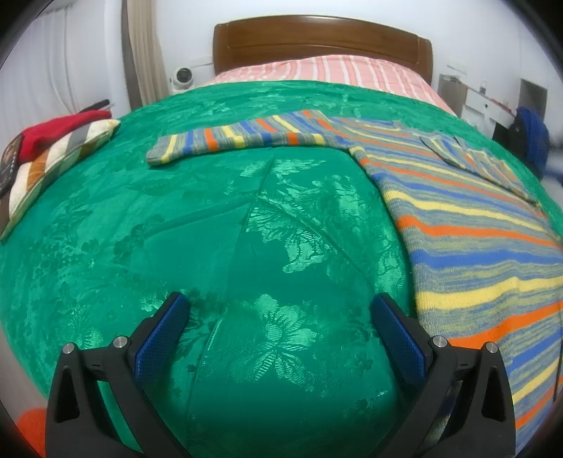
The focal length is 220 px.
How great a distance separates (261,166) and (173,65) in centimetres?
228.9

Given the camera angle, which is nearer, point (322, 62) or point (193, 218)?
point (193, 218)

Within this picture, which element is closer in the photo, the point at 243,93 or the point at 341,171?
the point at 341,171

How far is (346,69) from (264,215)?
1.41 meters

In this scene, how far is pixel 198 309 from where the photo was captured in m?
0.09

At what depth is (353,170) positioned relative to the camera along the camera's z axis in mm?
179

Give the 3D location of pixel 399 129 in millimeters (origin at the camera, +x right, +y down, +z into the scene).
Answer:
(215, -184, 310)

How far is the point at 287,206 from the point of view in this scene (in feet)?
0.46

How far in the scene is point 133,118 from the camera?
1.488 feet

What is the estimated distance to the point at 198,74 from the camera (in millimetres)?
1523

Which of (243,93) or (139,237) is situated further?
(243,93)

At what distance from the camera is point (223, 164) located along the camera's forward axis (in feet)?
0.62

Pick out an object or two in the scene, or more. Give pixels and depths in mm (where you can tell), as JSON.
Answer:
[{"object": "blue bag", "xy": [533, 137]}, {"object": "striped knitted sweater", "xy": [472, 240]}, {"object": "pink striped sheet", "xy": [327, 70], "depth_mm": 1052}, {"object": "green bedspread", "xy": [197, 226], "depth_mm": 130}]

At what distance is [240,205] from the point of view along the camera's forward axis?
14.3 cm

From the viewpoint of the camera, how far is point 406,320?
0.233ft

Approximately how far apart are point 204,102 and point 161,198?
42.1 centimetres

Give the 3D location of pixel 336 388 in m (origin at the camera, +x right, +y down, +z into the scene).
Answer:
(0.022, 0.060, 0.066)

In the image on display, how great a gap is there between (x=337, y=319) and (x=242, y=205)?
9.3cm
